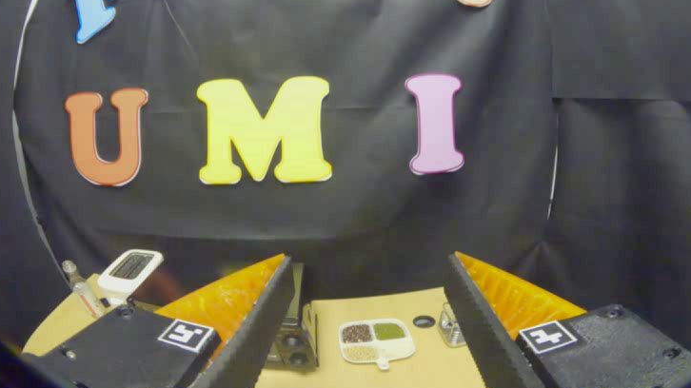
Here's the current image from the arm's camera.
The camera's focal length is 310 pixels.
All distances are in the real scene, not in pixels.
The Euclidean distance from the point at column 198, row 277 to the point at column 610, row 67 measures 128.4 cm.
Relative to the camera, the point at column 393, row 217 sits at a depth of 81.6 cm.
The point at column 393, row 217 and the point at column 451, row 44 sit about 56.5 cm from each other.
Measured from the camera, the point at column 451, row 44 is 69.4 cm away.
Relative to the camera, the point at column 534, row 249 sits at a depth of 87.8 cm.
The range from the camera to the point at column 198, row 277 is 73.5 cm.
